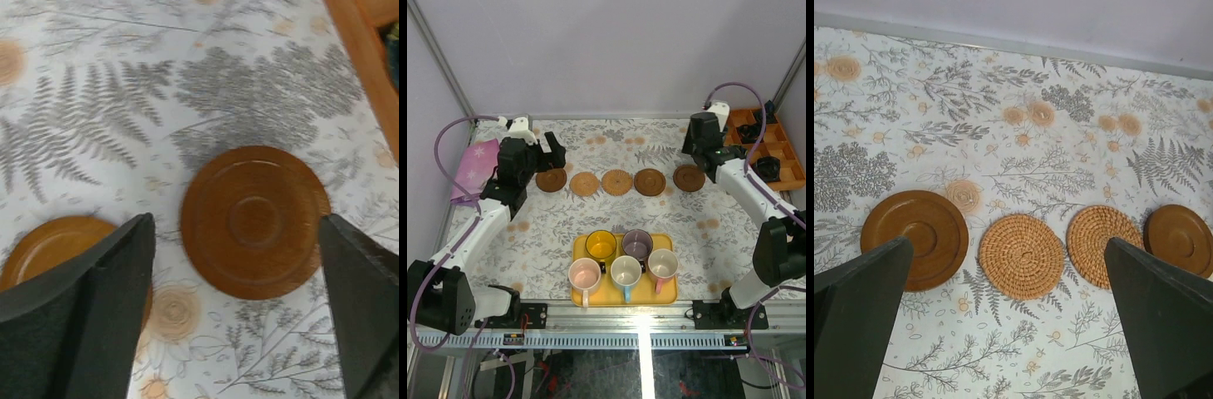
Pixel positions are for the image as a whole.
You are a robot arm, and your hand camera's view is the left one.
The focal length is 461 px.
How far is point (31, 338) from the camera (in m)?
0.06
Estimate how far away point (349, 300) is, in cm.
11.0
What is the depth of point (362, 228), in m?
0.34
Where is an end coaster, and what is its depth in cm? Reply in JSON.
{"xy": [255, 222], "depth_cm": 32.8}
